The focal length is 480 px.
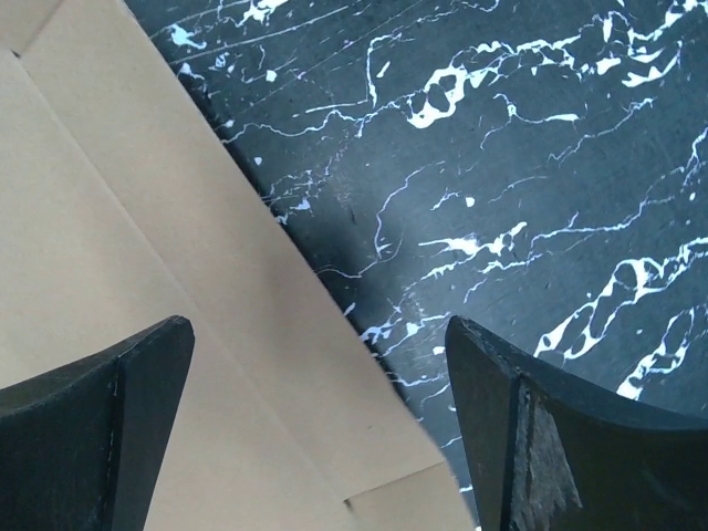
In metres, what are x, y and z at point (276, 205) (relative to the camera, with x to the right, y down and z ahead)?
(-0.046, -0.035, 0.281)

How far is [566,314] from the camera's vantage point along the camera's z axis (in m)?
0.292

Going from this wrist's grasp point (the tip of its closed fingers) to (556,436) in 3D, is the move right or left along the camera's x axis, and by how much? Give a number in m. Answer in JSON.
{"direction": "right", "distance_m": 0.044}

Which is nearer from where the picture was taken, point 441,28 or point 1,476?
point 1,476

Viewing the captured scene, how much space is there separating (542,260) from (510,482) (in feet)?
0.703

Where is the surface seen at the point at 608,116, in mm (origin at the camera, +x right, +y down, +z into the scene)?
(149, -87, 283)

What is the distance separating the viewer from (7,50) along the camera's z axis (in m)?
0.206

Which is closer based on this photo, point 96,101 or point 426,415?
point 96,101

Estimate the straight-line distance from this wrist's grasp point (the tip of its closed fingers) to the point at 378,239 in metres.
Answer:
0.143

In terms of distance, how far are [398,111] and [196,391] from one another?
0.630ft

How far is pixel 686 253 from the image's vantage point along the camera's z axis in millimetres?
291

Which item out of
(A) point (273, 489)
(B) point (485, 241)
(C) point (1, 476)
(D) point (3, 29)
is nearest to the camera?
(C) point (1, 476)

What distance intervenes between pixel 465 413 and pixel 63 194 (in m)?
0.211

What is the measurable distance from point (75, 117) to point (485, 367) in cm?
20.5

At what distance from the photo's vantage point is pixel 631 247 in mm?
290

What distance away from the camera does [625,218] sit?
0.288 meters

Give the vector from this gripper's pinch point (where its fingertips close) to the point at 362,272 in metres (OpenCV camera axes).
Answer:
(0.017, -0.015, 0.137)

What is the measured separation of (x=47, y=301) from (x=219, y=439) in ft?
0.396

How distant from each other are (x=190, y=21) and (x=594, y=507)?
11.64 inches

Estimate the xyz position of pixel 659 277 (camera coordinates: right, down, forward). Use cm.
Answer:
(18.4, 0.7, 29.2)

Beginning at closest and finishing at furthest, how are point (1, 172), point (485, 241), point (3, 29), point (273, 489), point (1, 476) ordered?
point (1, 476)
point (3, 29)
point (1, 172)
point (273, 489)
point (485, 241)

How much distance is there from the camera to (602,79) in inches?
11.06

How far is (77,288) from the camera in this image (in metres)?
0.247

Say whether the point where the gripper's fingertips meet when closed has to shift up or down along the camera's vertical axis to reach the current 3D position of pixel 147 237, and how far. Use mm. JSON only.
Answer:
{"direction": "up", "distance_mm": 33}

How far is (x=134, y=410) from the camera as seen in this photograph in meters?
0.105

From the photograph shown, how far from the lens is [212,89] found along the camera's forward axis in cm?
27.4
